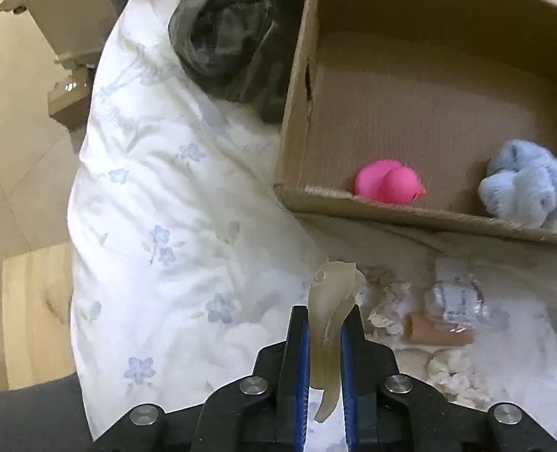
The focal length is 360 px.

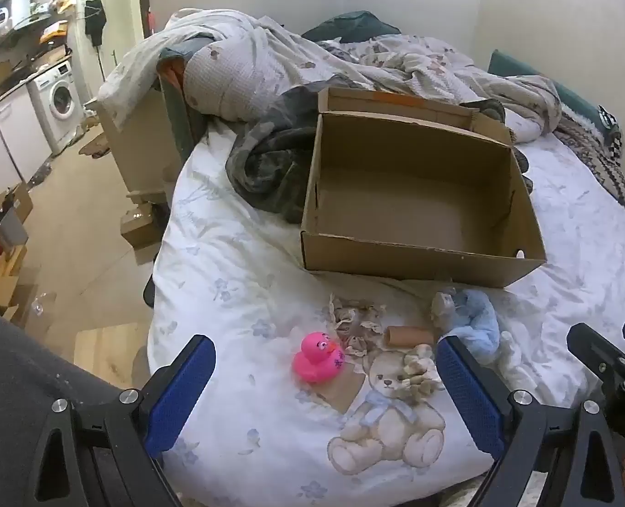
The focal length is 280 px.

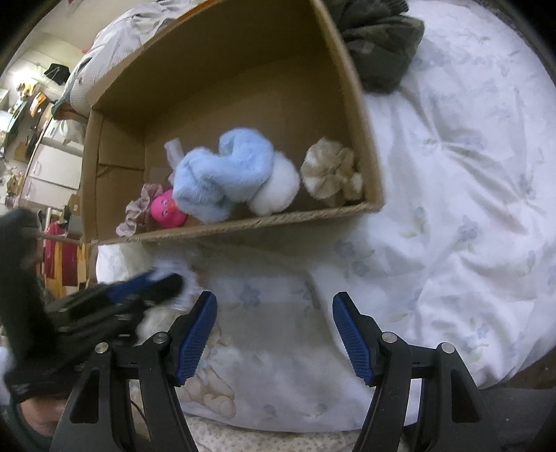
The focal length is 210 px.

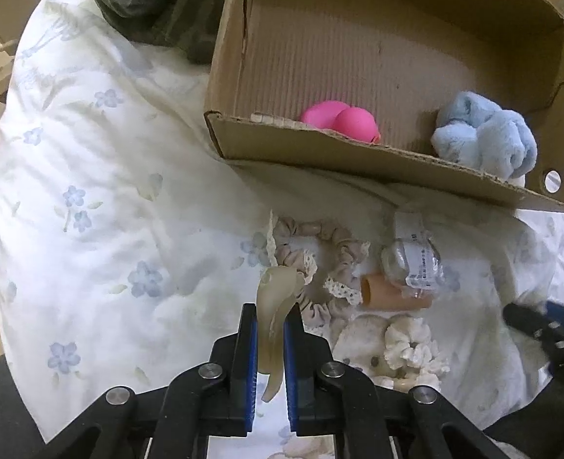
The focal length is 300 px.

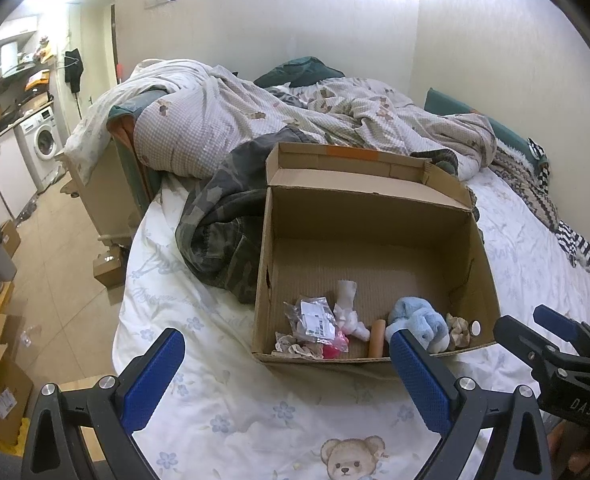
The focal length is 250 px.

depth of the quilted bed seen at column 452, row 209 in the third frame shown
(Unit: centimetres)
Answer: 12.6
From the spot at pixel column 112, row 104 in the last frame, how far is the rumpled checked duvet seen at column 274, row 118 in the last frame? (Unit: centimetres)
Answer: 48.0
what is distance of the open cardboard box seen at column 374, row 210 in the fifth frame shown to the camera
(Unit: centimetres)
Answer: 29.9
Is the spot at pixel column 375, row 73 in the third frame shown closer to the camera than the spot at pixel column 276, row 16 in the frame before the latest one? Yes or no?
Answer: Yes
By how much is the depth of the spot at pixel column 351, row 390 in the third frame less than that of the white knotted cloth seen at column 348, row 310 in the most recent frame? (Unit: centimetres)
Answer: 14.6
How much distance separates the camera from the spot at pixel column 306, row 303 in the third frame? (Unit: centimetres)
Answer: 16.8
